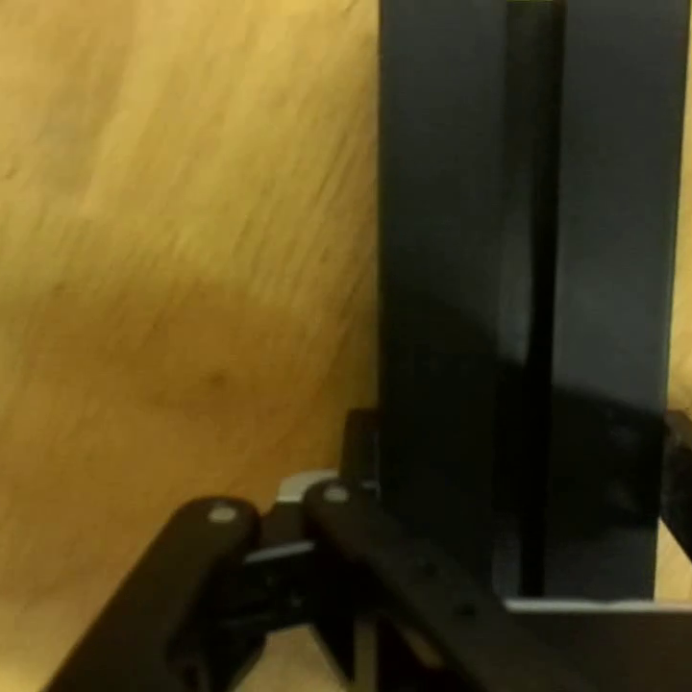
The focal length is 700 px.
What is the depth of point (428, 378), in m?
0.149
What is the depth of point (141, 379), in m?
0.162
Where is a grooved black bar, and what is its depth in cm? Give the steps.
Position in the image: (625, 35)
Endpoints: (556, 295), (670, 300)
Span in pixels = √((670 − 556)² + (300 − 295)²) = 114 px
True span ≈ 2.5 cm
Distance = focal length × true span / span in pixels = 700 × 2.5 / 114 = 15.4 cm
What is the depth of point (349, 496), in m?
0.120
